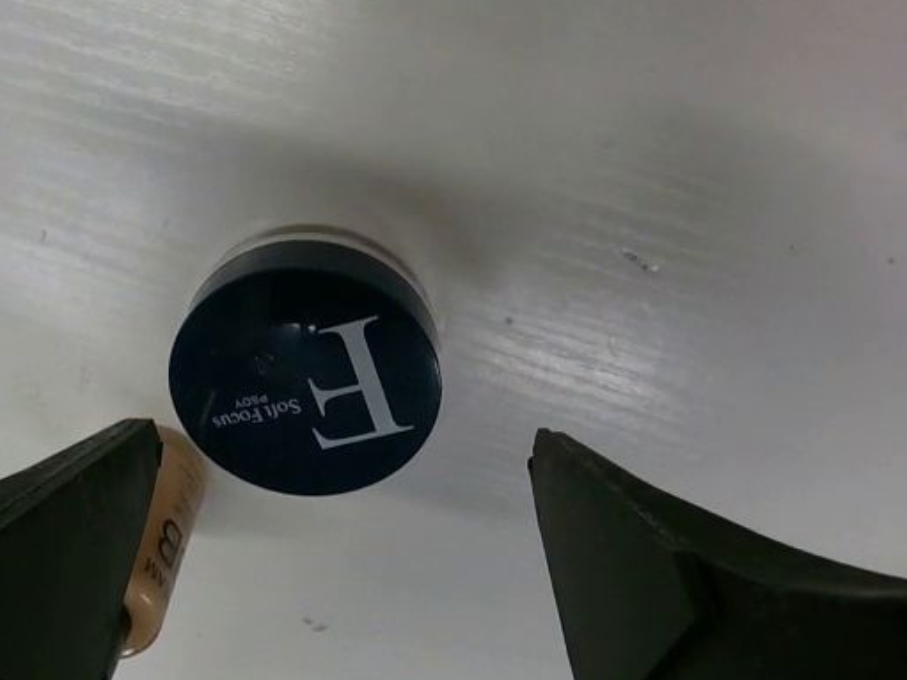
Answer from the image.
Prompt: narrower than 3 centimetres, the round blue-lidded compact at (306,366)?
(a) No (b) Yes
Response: (a) No

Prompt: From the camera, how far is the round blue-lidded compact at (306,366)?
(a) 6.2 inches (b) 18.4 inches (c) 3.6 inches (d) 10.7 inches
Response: (a) 6.2 inches

